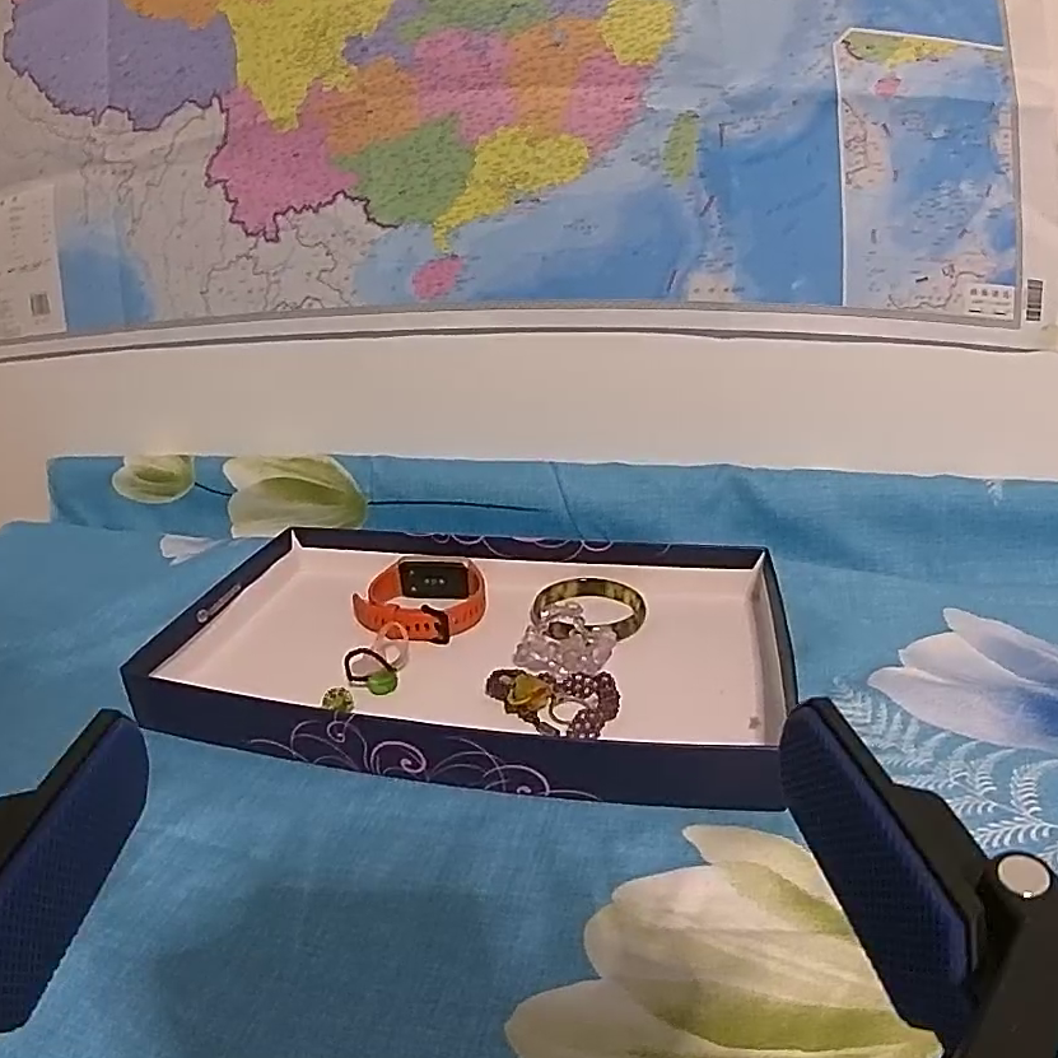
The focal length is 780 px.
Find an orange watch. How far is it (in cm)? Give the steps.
Location: (415, 579)
Endpoints: (353, 600), (485, 600)
Span in pixels = 485 − 353 = 132 px
Actual span ≈ 7.2 cm
Depth = focal length × actual span / span in pixels = 780 × 7.2 / 132 = 42.5 cm
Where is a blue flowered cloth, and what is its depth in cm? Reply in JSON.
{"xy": [344, 1021], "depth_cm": 19.4}
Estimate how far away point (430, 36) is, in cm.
46.7
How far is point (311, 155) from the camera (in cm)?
52.3
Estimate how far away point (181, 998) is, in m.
0.199
